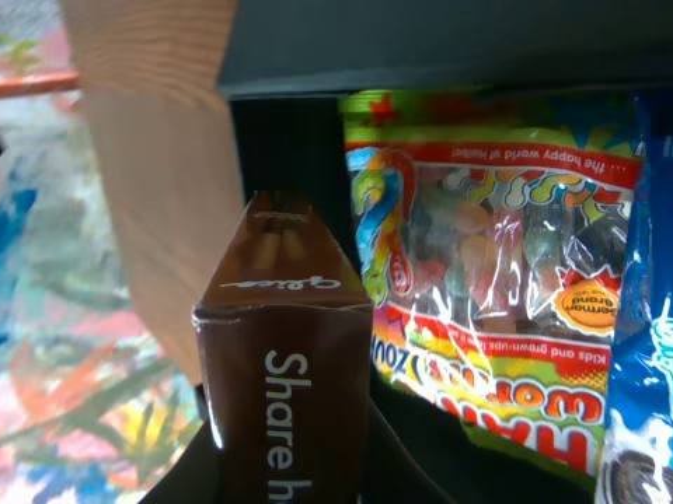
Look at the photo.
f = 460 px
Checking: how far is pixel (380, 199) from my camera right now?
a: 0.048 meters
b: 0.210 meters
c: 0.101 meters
b
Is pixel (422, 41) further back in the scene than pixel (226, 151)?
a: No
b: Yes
a
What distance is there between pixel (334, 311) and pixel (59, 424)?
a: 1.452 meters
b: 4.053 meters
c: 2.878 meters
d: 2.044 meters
a
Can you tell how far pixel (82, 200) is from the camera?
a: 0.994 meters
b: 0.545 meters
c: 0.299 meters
a
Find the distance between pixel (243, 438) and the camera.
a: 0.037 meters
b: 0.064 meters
b
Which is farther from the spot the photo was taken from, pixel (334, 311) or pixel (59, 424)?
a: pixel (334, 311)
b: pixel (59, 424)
b
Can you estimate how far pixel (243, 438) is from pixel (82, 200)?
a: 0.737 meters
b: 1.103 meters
b
